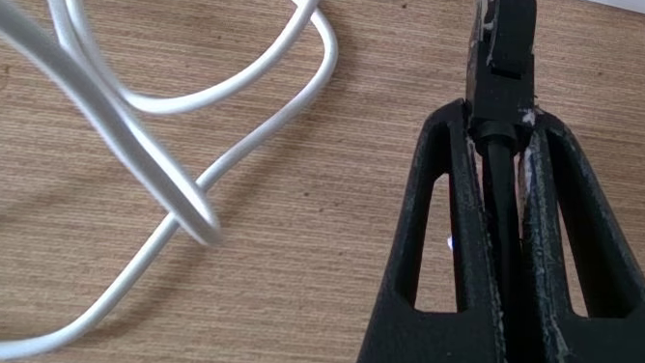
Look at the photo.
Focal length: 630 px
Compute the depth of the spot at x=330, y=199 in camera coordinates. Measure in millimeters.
Roughly 134 millimeters
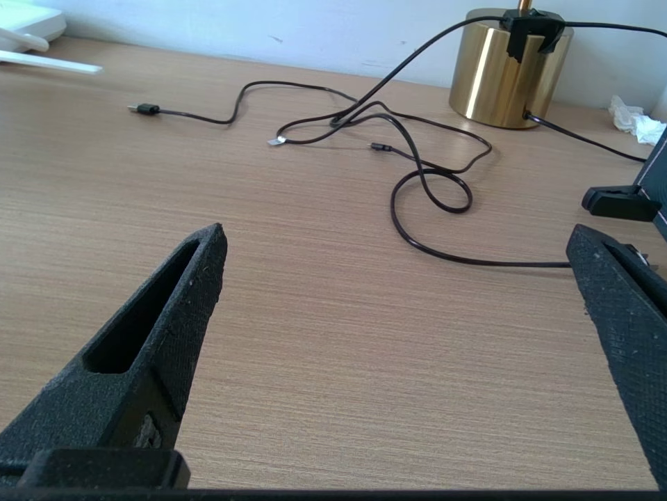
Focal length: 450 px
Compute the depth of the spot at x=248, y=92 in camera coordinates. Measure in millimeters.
Roughly 525 millimeters
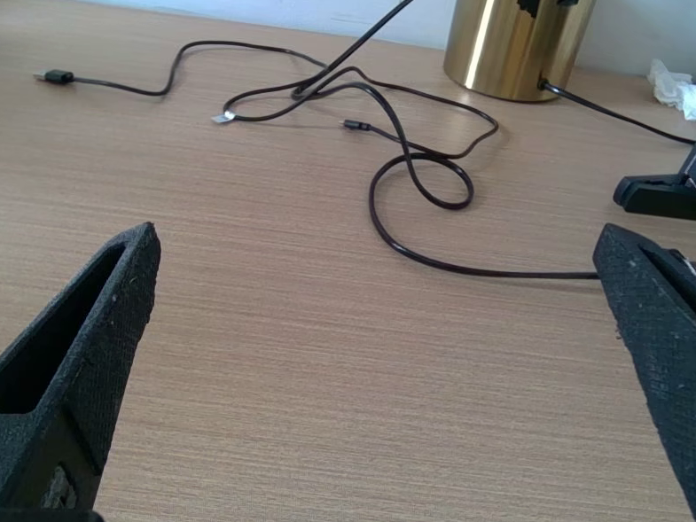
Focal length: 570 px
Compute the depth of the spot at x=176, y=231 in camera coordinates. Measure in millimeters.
Roughly 325 millimeters
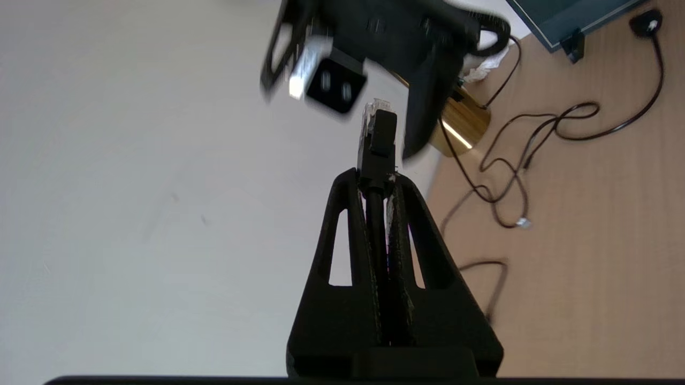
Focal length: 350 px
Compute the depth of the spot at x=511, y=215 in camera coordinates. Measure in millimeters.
Roughly 472 millimeters
